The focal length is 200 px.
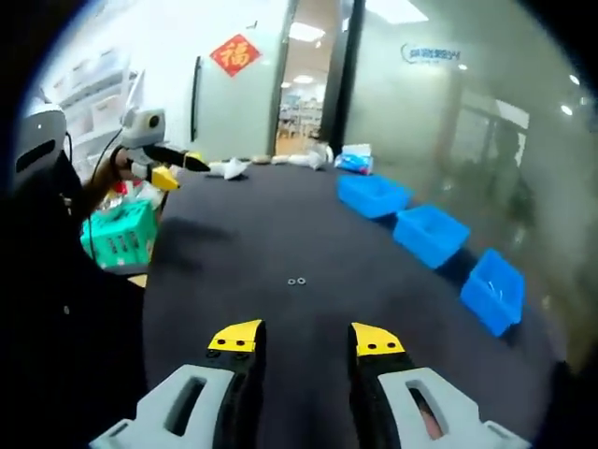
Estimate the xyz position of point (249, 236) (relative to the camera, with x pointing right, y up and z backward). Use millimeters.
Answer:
(-92, -8, -305)

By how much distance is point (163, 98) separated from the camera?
1044 millimetres

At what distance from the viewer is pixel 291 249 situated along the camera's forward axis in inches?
11.49

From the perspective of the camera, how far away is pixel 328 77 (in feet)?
2.448

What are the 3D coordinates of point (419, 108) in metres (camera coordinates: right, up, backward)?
(0.362, 0.399, -0.480)

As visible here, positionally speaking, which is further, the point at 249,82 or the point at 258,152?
the point at 258,152

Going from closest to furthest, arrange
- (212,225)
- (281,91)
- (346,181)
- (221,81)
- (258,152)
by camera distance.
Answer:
(212,225) → (346,181) → (221,81) → (281,91) → (258,152)

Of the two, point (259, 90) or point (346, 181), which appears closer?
point (346, 181)

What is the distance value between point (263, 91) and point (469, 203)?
1.667m

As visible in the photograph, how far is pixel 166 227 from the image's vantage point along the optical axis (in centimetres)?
28.8

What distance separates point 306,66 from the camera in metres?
1.291

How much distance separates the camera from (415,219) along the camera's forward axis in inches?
14.50

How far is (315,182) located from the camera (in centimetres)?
54.9

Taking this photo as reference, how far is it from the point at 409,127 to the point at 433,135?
3.82 inches

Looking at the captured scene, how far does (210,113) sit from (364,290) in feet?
5.752

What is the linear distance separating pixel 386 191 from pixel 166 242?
524 millimetres

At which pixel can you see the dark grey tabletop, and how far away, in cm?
[234, 253], 26.7 cm

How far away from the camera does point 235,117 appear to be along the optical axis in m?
1.405
